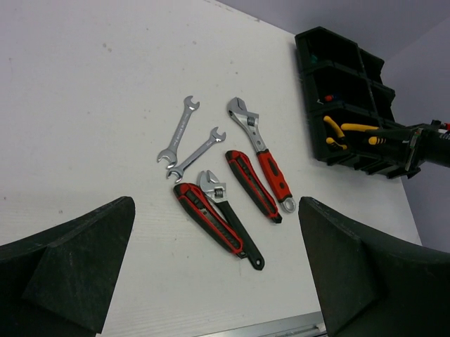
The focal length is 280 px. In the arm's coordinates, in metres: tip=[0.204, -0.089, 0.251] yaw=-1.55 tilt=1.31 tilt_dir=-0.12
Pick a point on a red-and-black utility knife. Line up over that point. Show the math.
Red-and-black utility knife: at (240, 163)
Where the gripper would land: (131, 253)
Error right in the image ≈ 0.165 m
Error up in the image ≈ 0.163 m
Image right, in the arm's axes = (cos(yaw), sin(yaw)) = (cos(-1.55), sin(-1.55)) = (0.021, -1.000)
Image up, in the arm's axes = (-sin(yaw), cos(yaw)) = (1.000, 0.021)
Move = error right × image right + error up × image up = 0.165 × (0.021, -1.000) + 0.163 × (1.000, 0.021) = (0.166, -0.162) m
Target = tip + move = (0.204, -0.089) + (0.166, -0.162) = (0.370, -0.251) m
Length of the move = √(0.166² + (-0.162)²) = 0.232 m
Lined up already (within 0.02 m)? 0.232 ≥ 0.02, so no
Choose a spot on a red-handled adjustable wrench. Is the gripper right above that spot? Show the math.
Red-handled adjustable wrench: at (246, 119)
Where the gripper would land: (131, 253)
Error right in the image ≈ 0.187 m
Error up in the image ≈ 0.267 m
Image right, in the arm's axes = (cos(yaw), sin(yaw)) = (cos(-1.55), sin(-1.55)) = (0.021, -1.000)
Image up, in the arm's axes = (-sin(yaw), cos(yaw)) = (1.000, 0.021)
Move = error right × image right + error up × image up = 0.187 × (0.021, -1.000) + 0.267 × (1.000, 0.021) = (0.271, -0.181) m
Target = tip + move = (0.204, -0.089) + (0.271, -0.181) = (0.475, -0.270) m
Length of the move = √(0.271² + (-0.181)²) = 0.326 m
Lined up (within 0.02 m)? 0.326 ≥ 0.02, so no
